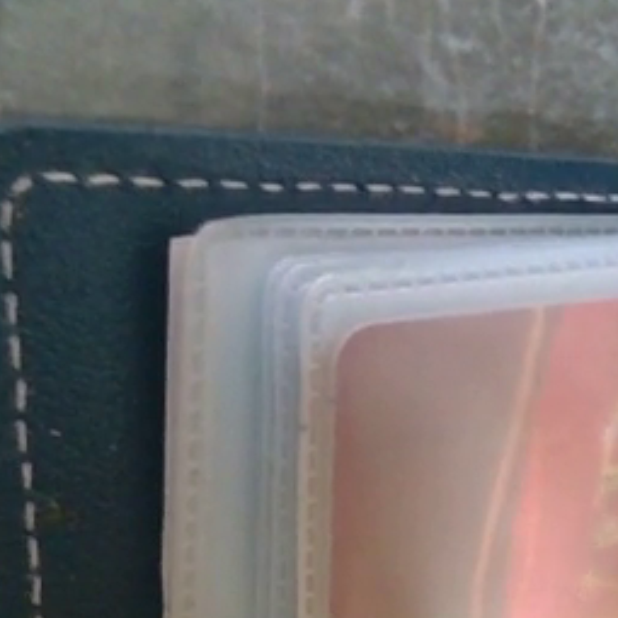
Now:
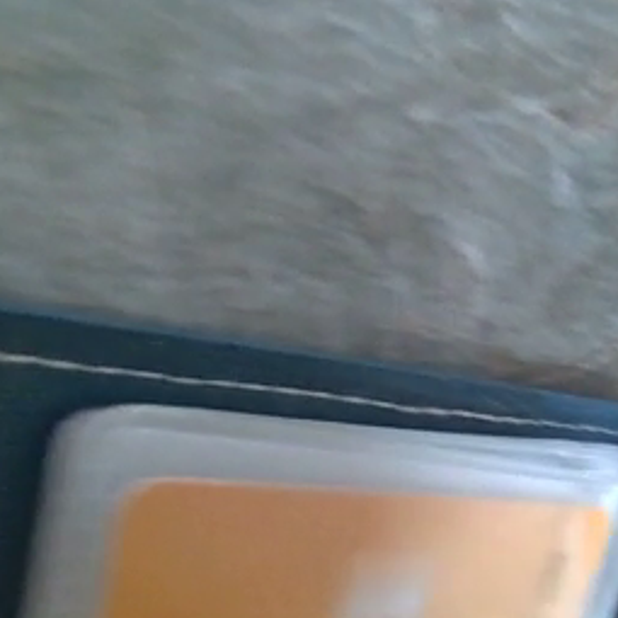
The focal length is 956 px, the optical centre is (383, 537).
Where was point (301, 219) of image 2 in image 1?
out of view
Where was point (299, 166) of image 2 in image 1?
out of view
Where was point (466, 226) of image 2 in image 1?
out of view
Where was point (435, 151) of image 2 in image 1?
out of view
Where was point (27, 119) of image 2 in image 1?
out of view
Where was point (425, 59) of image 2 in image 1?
out of view
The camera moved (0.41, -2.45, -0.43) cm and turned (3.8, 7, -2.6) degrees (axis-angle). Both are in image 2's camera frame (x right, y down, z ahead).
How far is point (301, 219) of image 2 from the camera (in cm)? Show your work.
Same point in image 1: out of view, so can't triangulate
Depth by eye ~ 7.3 cm
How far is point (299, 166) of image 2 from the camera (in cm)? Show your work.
Same point in image 1: out of view, so can't triangulate
Depth by eye ~ 7.2 cm
